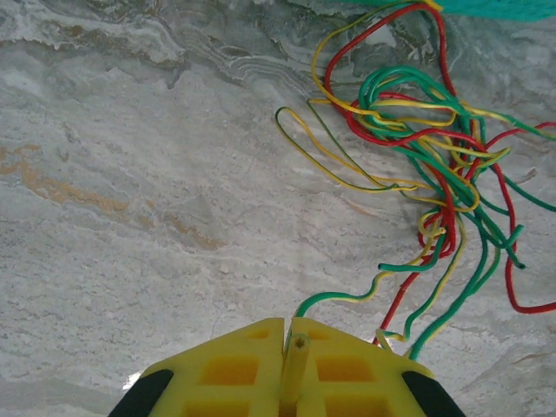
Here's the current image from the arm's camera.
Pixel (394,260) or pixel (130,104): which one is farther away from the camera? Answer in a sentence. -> Pixel (394,260) is the more distant one.
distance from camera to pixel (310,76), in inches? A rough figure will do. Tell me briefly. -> Somewhere near 8in.
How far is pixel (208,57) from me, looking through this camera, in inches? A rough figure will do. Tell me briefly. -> Estimated at 7in.
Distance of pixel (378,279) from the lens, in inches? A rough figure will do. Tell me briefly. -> 8in, roughly.
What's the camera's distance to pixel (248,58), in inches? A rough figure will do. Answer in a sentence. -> The camera is 8in from pixel (248,58).
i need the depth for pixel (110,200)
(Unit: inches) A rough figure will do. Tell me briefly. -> Maybe 7in.
